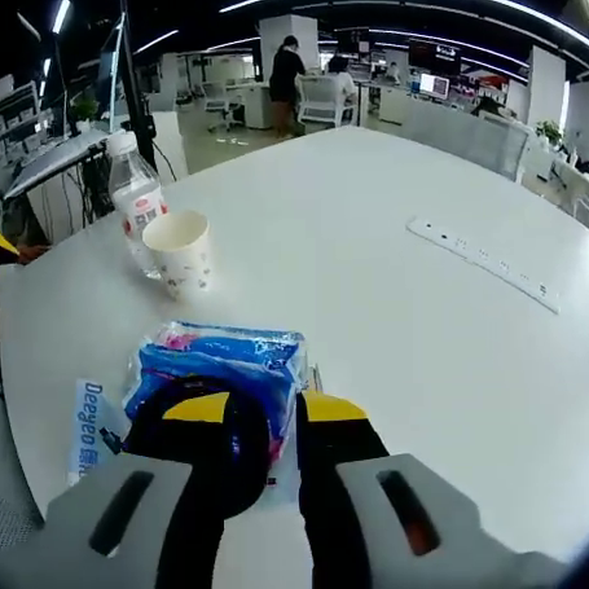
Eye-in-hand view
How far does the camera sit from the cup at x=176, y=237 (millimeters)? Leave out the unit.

283

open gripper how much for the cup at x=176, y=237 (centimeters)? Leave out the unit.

5.4

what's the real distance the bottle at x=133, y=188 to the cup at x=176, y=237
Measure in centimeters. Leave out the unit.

7.1

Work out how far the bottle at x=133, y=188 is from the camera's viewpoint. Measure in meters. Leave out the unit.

0.247

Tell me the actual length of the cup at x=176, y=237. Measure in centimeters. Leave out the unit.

9.3

